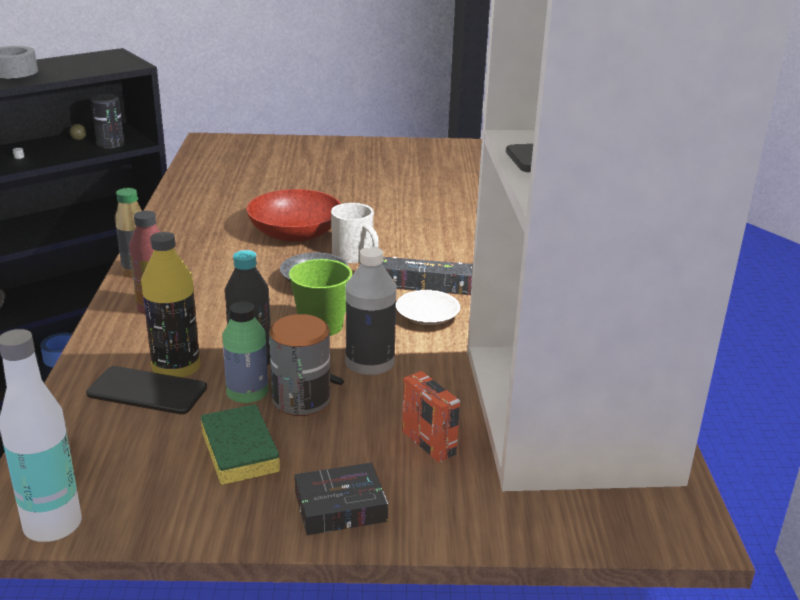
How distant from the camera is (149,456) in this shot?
110.4cm

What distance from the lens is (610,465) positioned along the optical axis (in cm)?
105.9

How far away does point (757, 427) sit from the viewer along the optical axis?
2.734 metres

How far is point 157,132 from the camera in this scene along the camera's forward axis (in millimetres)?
2347

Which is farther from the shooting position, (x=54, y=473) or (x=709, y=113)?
(x=54, y=473)

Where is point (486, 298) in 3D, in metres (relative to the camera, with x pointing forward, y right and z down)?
(1.267, 0.117, -0.002)

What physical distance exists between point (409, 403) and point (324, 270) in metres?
0.324

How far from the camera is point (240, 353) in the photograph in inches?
45.91

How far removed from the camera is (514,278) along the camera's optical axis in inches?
49.41

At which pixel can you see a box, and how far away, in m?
(430, 416), 1.093 m

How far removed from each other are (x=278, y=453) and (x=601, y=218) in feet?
1.482

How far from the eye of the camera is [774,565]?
2249mm

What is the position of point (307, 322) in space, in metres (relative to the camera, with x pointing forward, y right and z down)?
(1.168, -0.115, 0.028)

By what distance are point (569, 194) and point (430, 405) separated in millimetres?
321

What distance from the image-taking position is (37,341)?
8.579 feet

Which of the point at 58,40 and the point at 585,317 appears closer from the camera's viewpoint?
the point at 585,317

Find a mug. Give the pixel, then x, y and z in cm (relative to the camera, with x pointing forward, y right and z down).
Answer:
(352,231), at (152.9, -7.7, -11.2)

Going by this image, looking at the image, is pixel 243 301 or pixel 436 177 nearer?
pixel 243 301

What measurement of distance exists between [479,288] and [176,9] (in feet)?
8.525
